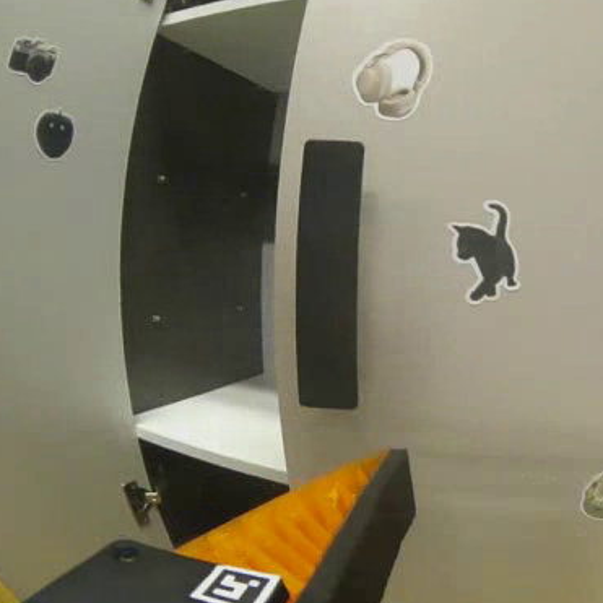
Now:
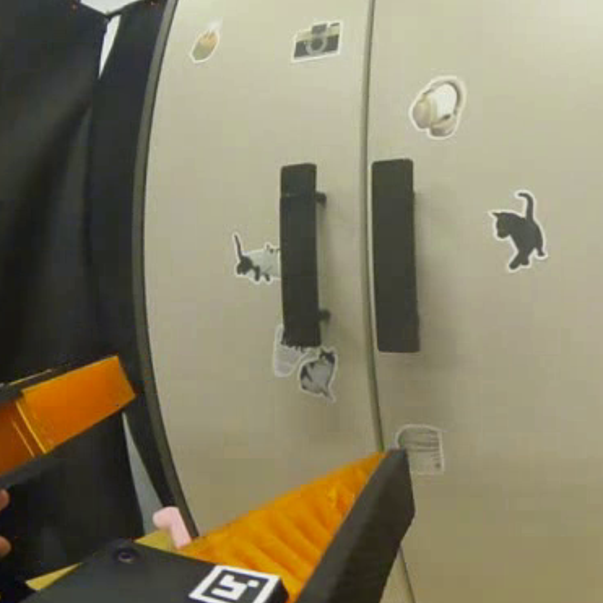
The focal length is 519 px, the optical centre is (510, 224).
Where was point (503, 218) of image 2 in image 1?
[467, 234]
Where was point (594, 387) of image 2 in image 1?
[551, 421]
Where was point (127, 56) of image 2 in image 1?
hidden
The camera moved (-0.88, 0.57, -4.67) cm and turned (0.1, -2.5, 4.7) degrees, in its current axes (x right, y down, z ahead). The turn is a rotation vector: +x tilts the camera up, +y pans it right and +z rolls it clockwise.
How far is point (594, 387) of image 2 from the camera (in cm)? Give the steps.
In image 1: (551, 421)
Lens distortion: too large to triangulate
Depth by eye ~ 33.8 cm
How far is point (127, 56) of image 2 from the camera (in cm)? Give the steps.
In image 1: hidden, so can't triangulate
Depth by eye ~ 89.3 cm
